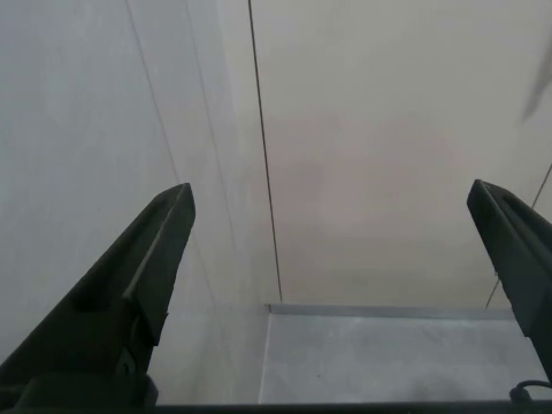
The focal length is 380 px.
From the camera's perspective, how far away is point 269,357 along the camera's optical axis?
741mm

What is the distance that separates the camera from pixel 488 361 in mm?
705

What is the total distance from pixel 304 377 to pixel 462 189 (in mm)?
453

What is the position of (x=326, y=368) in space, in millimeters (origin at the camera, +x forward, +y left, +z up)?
(716, -97, -312)

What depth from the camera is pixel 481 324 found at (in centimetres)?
75.7

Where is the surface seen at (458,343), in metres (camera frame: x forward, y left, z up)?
(0.733, -0.370, -0.277)

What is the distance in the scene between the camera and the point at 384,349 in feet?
2.41

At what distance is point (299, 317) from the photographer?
31.24 inches

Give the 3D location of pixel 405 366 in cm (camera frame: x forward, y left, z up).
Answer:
(71.0, -25.1, -31.0)

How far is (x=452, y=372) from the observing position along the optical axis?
696 mm

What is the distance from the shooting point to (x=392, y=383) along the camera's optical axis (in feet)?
2.26

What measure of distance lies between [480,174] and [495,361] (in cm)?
44.3

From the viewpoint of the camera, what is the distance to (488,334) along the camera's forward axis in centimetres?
74.3

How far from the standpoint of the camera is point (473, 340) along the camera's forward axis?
73.5 cm
